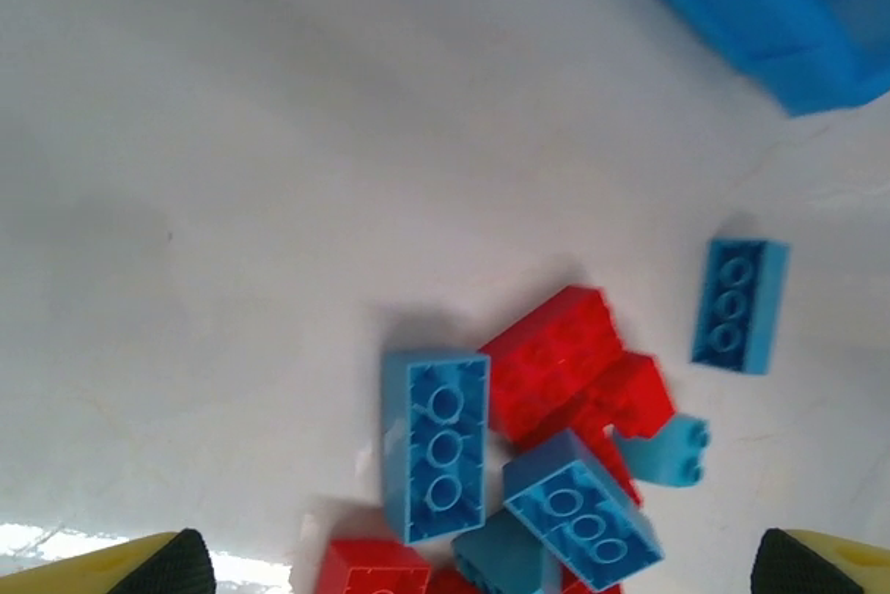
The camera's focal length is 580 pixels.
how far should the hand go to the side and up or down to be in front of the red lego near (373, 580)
left by 1.3 in, then down by 3.2 in

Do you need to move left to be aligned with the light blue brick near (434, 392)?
yep

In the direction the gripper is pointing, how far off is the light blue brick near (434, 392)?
3.8 in

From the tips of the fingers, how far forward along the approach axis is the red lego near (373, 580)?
2.7 in

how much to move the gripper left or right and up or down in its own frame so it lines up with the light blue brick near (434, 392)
left by 0.5 in, then down by 1.0 in

